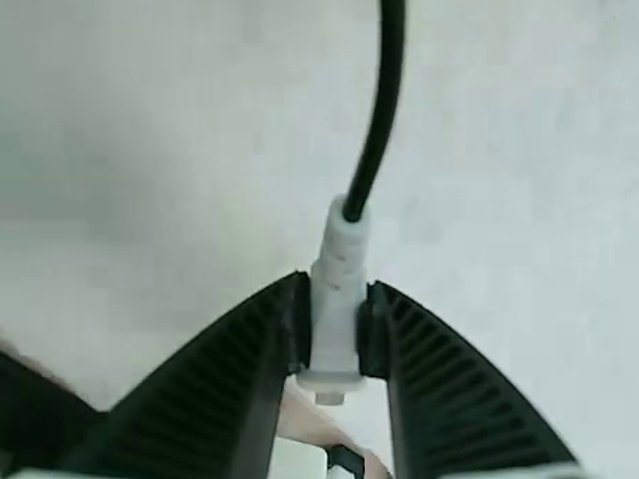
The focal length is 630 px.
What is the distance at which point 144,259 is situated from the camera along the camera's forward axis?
22.7cm

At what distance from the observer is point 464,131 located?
0.646 feet

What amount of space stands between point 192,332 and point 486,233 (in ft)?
0.373

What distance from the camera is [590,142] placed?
19.5 cm

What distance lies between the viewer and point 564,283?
0.219 meters

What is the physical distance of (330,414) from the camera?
251 mm

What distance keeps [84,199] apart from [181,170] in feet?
0.117

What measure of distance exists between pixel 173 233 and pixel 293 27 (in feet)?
0.270

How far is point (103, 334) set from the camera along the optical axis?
243 millimetres

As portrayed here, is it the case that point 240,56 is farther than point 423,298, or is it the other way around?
point 423,298

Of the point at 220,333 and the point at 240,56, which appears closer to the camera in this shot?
the point at 220,333

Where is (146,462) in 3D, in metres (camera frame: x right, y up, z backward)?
(-0.023, -0.029, -0.086)

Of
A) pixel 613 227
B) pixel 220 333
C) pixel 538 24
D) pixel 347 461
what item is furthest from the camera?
pixel 347 461

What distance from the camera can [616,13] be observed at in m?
0.176

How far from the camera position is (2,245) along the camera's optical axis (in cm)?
22.9

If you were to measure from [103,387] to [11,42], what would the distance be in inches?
5.14

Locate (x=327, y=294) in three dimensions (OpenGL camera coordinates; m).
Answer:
(0.002, -0.011, -0.129)

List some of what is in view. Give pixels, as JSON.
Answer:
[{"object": "small white two-prong plug", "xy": [341, 247]}]
